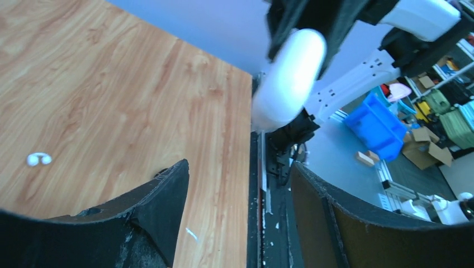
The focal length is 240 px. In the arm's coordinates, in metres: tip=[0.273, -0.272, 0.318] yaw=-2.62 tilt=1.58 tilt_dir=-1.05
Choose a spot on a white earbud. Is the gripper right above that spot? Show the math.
White earbud: pixel (33, 157)
Where the gripper would land: (145, 263)
Error right in the picture ~ -0.195 m
Error up in the picture ~ 0.120 m
Picture right, in the arm's axes = (cos(yaw), sin(yaw)) = (cos(-2.62), sin(-2.62)) = (-0.867, -0.498)
Picture up, in the arm's axes = (-sin(yaw), cos(yaw)) = (0.498, -0.867)
Move = error right * picture right + error up * picture up = -0.195 * (-0.867, -0.498) + 0.120 * (0.498, -0.867) = (0.229, -0.007) m
New position = tip + move = (0.273, -0.272) + (0.229, -0.007) = (0.502, -0.279) m
Distance to move = sqrt(0.229**2 + (-0.007)**2) = 0.229 m
Lined up (within 0.02 m)? 0.229 >= 0.02, so no
